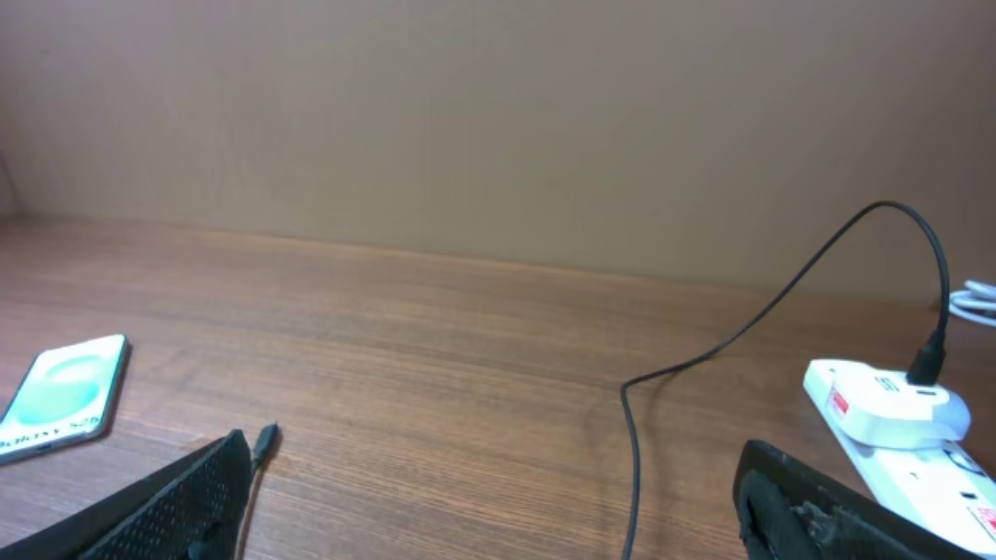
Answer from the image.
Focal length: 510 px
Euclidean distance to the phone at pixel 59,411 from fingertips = 44cm
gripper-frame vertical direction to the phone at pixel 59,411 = down
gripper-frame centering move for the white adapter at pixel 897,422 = right 25cm and down 14cm
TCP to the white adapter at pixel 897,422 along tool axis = 17cm
